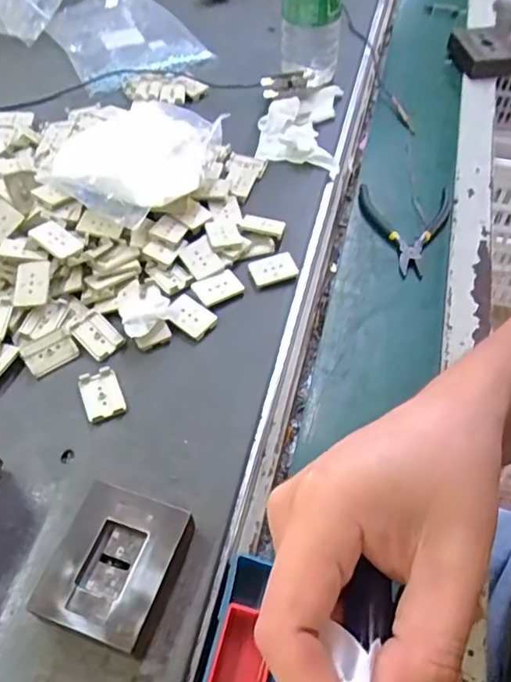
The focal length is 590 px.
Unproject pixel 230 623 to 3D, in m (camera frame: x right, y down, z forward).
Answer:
(-0.015, 0.164, 0.345)

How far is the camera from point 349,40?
690mm

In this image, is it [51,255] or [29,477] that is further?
[51,255]

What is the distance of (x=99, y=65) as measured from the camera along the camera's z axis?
0.680 meters

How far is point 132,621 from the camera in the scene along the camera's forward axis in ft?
1.043

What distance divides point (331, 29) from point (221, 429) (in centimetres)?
45.0

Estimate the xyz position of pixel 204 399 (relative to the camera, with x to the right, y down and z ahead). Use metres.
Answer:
(-0.038, 0.043, 0.434)

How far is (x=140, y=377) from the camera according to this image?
0.441 metres

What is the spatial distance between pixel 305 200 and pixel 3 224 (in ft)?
0.885

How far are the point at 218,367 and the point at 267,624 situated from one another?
29.3 cm

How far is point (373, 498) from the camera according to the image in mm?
181

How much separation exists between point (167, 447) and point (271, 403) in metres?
0.090

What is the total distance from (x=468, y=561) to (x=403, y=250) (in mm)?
409

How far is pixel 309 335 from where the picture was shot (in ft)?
1.672

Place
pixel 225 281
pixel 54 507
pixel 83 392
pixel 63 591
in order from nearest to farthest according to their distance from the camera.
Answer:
pixel 63 591, pixel 54 507, pixel 83 392, pixel 225 281

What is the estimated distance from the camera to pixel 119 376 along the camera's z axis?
1.444ft

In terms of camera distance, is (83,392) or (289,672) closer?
(289,672)

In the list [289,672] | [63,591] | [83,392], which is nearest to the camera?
[289,672]

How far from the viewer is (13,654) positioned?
0.332 m

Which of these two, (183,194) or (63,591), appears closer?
(63,591)

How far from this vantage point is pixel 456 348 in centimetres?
49.3

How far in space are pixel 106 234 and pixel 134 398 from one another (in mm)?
155

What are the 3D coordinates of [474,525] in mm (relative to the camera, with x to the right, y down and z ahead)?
(69, 58, 186)
